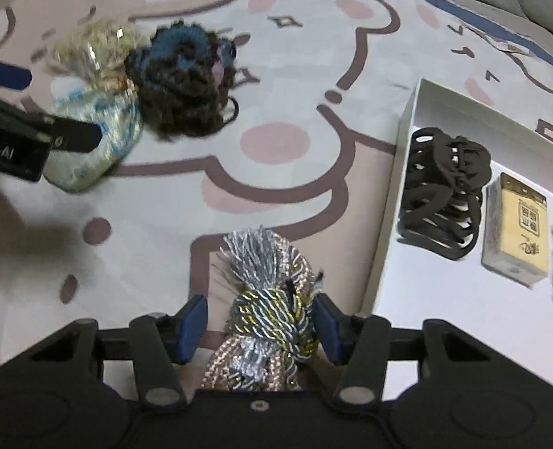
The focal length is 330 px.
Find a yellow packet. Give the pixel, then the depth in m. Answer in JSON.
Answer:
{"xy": [517, 234], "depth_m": 0.190}

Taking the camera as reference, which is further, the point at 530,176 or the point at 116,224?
the point at 530,176

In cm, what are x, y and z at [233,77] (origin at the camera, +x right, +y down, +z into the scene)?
(-3.4, -12.1, 25.3)

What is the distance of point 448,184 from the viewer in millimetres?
185

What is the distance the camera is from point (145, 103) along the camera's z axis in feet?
0.72

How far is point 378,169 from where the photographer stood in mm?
236

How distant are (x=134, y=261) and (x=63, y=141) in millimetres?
86

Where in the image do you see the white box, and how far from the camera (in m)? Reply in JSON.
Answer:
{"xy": [402, 158], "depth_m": 0.193}

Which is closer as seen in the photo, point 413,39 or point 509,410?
point 509,410

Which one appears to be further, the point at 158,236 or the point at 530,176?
the point at 530,176

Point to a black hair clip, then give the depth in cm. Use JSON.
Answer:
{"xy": [444, 195], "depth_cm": 18.5}

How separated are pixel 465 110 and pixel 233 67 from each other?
0.631 feet

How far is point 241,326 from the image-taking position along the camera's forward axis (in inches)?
5.47

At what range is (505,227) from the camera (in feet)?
0.63

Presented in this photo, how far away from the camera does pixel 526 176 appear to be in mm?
241

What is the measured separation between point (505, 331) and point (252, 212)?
0.659 feet

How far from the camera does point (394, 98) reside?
0.27m

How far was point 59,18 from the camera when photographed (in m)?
0.30

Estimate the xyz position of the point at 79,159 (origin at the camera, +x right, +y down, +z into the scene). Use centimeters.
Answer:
(-13.4, -4.4, 19.4)

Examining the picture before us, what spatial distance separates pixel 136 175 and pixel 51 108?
0.13 meters
